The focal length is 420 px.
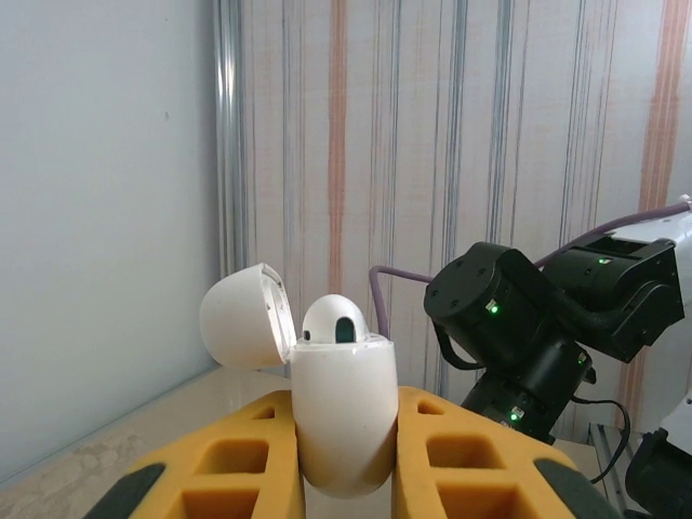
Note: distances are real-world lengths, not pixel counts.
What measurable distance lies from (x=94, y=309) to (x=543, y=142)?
813mm

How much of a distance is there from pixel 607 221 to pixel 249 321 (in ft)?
2.387

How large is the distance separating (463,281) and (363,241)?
1.831 feet

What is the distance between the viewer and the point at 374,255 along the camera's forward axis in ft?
2.713

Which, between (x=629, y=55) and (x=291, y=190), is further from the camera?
(x=291, y=190)

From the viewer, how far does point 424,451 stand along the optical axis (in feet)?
0.209

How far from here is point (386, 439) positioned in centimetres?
7.4

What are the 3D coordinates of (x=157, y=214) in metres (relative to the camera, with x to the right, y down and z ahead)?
(-0.367, -0.084, 0.835)

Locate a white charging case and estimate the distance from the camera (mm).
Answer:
(343, 411), 71 mm

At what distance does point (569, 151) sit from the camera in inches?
26.37

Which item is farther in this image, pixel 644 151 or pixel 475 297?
pixel 644 151

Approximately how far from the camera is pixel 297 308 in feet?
2.992

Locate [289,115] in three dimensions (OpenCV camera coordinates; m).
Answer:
(-0.107, -0.290, 0.863)

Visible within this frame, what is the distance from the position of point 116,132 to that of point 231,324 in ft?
2.597

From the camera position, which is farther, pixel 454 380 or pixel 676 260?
pixel 454 380

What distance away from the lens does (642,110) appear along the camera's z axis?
624mm

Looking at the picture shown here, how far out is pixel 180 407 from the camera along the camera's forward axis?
743 millimetres

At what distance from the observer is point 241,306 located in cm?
8.2
